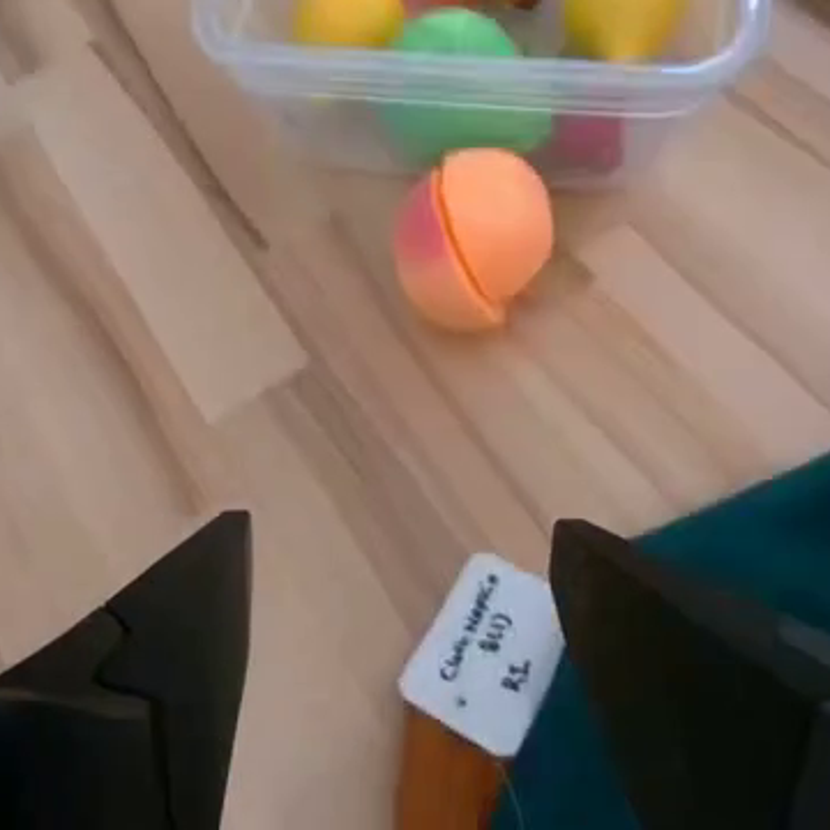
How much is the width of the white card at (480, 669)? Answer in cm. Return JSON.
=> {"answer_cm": 3.4}
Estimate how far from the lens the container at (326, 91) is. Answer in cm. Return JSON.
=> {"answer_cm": 23.6}
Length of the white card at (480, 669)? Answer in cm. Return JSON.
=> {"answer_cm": 4.9}
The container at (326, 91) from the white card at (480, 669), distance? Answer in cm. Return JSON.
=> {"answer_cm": 18.1}
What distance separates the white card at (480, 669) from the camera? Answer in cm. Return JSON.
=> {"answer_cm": 20.7}
